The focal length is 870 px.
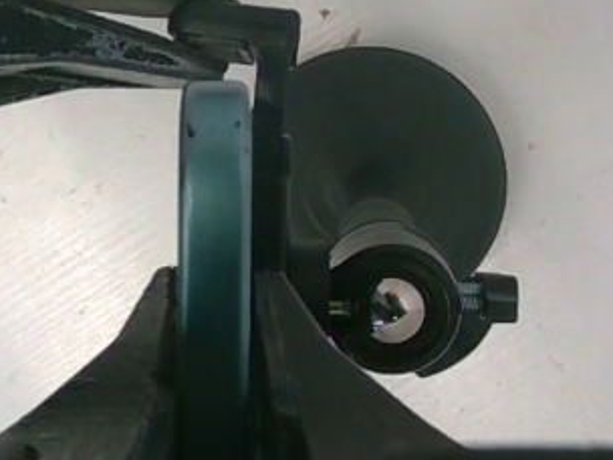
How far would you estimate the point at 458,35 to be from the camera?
360mm

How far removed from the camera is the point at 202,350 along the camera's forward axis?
3.83 inches

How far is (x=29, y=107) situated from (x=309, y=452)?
334 millimetres

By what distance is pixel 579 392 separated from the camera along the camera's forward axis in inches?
14.90

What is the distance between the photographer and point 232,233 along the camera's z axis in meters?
0.095

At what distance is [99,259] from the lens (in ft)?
1.250

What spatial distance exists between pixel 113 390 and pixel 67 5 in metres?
0.079

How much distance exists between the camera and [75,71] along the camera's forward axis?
150 millimetres

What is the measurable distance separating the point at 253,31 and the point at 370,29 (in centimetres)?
20.9

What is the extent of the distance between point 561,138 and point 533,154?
13 millimetres

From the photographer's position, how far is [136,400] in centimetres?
8.6

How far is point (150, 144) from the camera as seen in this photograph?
14.67 inches

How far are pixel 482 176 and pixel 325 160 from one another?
0.063 metres

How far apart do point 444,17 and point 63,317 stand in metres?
0.210

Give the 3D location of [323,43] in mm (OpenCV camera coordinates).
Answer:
(7, -78, 363)

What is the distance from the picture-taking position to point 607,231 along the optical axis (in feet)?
1.210

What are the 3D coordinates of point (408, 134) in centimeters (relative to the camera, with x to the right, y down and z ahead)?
(4.0, -3.9, 35.1)

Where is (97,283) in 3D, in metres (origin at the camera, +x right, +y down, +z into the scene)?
(-0.093, 0.024, 0.383)
